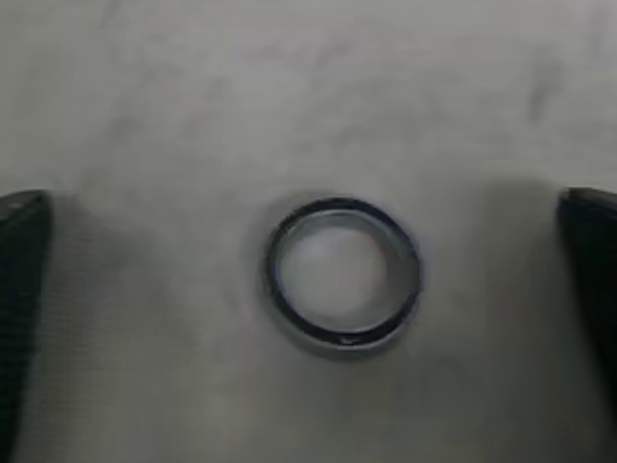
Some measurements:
The estimated depth of the spot at (262, 194) from the camera is 10.5 cm.
The scene depth at the spot at (328, 58) is 11.6 cm.
Straight-line distance, the spot at (328, 58) to the spot at (603, 330): 5.0 cm.
